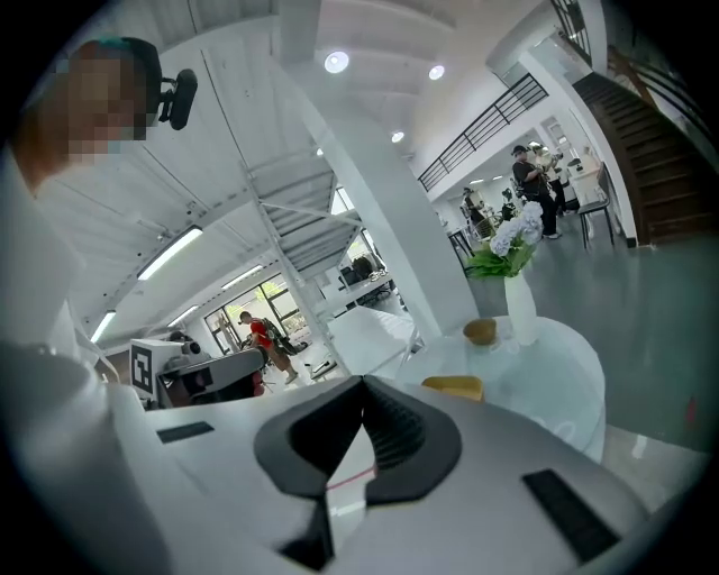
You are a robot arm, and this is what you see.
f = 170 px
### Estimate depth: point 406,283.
The camera is 29.3 inches from point 406,283.

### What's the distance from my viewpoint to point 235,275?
The camera is 143.8 inches from point 235,275.

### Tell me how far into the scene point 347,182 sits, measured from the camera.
Depth: 28.7 inches.

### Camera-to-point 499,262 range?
Roughly 12.7 inches from the viewpoint.

